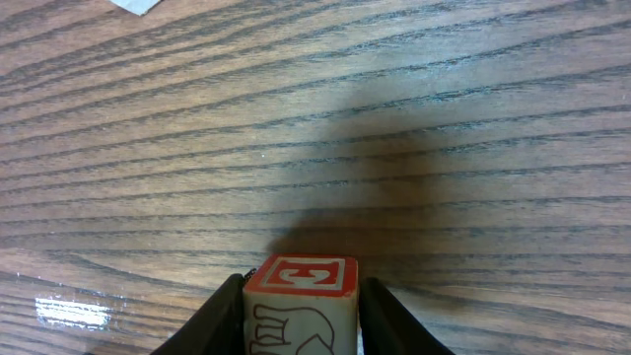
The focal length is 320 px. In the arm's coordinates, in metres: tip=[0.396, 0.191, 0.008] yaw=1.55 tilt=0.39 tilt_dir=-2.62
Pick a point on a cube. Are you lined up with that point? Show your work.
Cube: at (301, 289)
Spot straight below the gripper: (311, 293)
Offset right in the image ≈ 0.000 m
Offset up in the image ≈ 0.007 m
Image right, in the arm's axes = (cos(yaw), sin(yaw)) = (cos(1.55), sin(1.55)) = (0.021, 1.000)
Image up, in the arm's axes = (-sin(yaw), cos(yaw)) = (-1.000, 0.021)
Move = offset right × image right + offset up × image up = 0.000 × (0.021, 1.000) + 0.007 × (-1.000, 0.021) = (-0.007, 0.000) m
Goal = tip + move = (0.396, 0.191) + (-0.007, 0.000) = (0.389, 0.191) m
Length of the move = √((-0.007)² + 0.000²) = 0.007 m
Lined up (within 0.02 m)? 0.007 < 0.02, so yes
